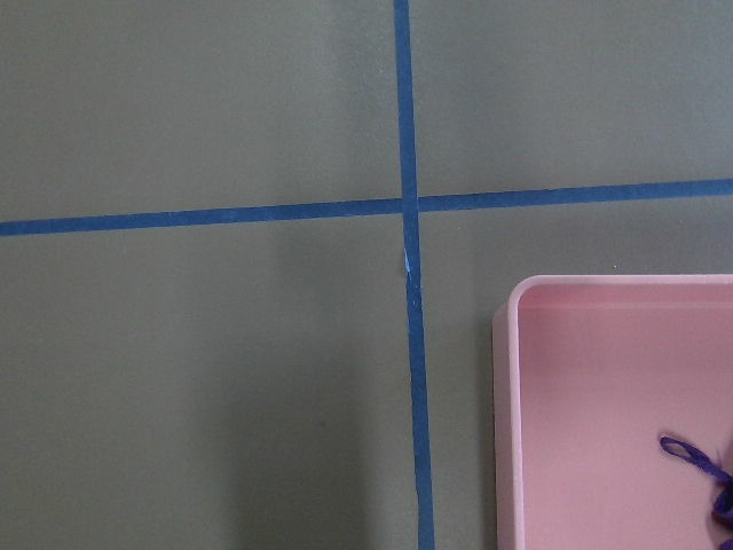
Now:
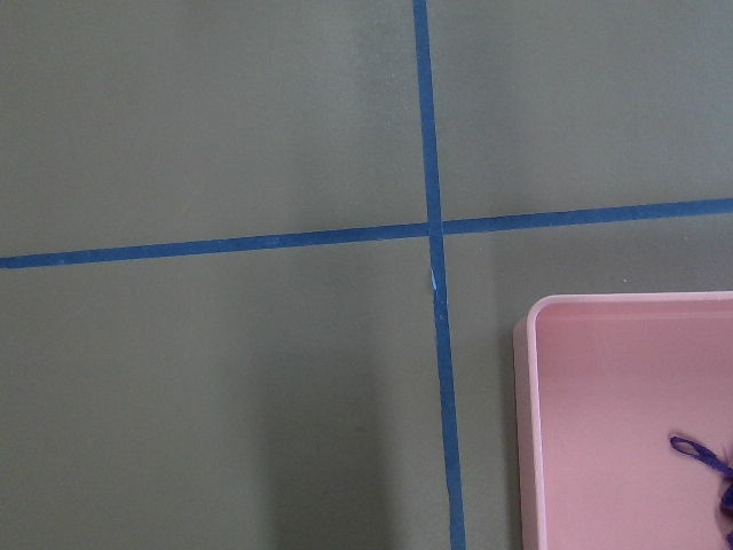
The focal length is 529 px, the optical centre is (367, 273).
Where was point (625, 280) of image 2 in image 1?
[616, 265]
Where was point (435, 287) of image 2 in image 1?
[409, 268]
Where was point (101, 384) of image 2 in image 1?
[34, 370]
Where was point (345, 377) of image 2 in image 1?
[307, 367]
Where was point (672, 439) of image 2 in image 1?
[663, 439]
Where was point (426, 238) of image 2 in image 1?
[400, 216]
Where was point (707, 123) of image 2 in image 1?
[707, 96]
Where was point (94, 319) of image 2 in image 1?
[28, 297]
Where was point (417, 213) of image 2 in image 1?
[390, 188]
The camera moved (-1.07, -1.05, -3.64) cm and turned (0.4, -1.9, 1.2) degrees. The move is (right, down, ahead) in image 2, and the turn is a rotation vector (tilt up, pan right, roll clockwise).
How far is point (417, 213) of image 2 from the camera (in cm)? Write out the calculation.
Match in image 1: (390, 188)
Lens distortion: small
Corrected for the turn = (390, 188) rotated by (-0.4, 1.9, -1.2) degrees = (406, 191)
Disparity in y = 191 − 213 = -22 px
Pixels from centre = 191 − 273 = -82 px
Depth = (focal length × move down − pixels from centre × move ahead) / disparity = (529 × (-1.05) − (-82) × (-3.64)) / (-22) = (-555.45 − 298.48) / (-22) = -853.93 / (-22) = 38.8 cm
